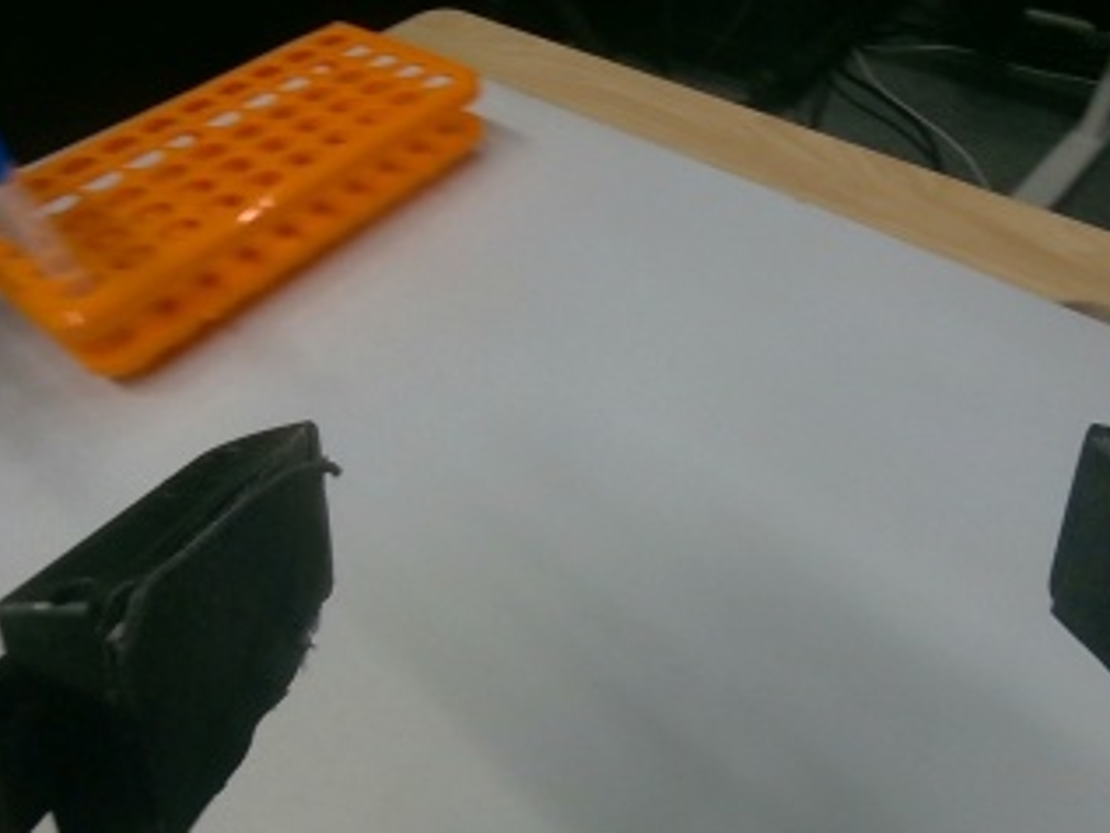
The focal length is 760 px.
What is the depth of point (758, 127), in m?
0.48
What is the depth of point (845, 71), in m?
1.75
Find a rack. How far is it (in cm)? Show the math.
Position in the image: (222, 187)
Endpoints: (18, 308), (456, 65)
Size in the image = sqrt((456 - 18)**2 + (308 - 65)**2) = 501 px
Actual size ~ 23.9 cm
Depth = focal length * actual size / size in the image = 760 * 23.9 / 501 = 36.3 cm
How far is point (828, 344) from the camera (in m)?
0.33
